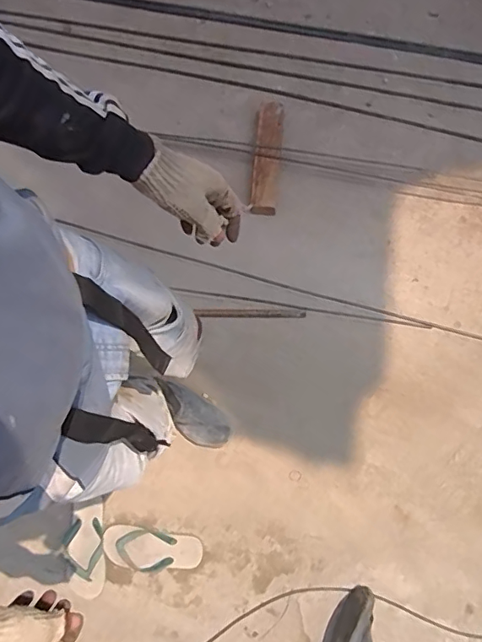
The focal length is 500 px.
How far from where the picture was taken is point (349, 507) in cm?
134.7

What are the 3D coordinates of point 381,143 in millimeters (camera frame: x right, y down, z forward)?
(450, -562, 1601)

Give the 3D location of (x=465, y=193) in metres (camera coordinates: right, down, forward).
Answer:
(0.702, -0.395, 1.542)

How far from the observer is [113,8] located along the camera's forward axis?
1.977 metres

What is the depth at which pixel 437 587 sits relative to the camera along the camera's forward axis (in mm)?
1260

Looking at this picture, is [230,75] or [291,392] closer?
[291,392]

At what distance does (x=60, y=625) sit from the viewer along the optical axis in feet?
1.812

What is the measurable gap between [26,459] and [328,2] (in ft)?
6.287

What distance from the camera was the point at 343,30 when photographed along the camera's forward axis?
1747mm

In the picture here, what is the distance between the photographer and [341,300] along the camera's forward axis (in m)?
1.498

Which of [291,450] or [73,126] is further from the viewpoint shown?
[291,450]

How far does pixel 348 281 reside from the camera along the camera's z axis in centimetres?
151.5

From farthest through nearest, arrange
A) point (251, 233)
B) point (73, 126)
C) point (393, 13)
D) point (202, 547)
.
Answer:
point (393, 13), point (251, 233), point (202, 547), point (73, 126)

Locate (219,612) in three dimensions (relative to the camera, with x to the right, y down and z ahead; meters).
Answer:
(-0.058, 0.792, 1.317)

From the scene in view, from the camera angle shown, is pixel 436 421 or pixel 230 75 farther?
pixel 230 75

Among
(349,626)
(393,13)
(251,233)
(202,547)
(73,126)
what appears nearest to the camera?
(73,126)

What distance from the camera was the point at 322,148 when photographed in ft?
5.242

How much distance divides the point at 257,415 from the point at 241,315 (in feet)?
0.992

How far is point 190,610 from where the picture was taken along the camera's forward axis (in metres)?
1.333

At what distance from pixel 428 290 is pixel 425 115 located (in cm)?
60.3

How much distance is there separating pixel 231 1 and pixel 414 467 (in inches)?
68.11

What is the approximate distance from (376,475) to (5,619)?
105.9 centimetres

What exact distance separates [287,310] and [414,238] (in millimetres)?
451
